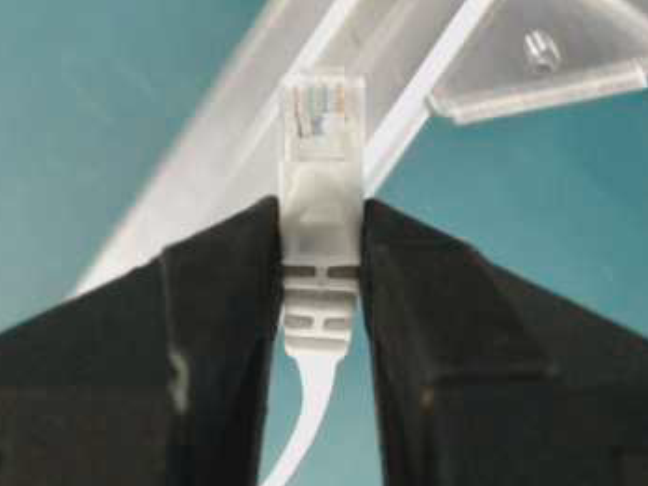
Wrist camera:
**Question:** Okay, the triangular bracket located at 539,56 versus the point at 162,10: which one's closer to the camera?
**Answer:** That's the triangular bracket located at 539,56.

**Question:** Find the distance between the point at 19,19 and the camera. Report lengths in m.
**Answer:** Its depth is about 0.241 meters.

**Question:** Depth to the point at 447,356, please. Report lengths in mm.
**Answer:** Estimated at 91 millimeters.

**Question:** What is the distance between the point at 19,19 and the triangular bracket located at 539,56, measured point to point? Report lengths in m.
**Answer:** I get 0.106 meters.

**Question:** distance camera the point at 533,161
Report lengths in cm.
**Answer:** Close to 22.8 centimeters.

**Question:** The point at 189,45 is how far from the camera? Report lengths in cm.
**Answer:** Roughly 23.5 centimeters.

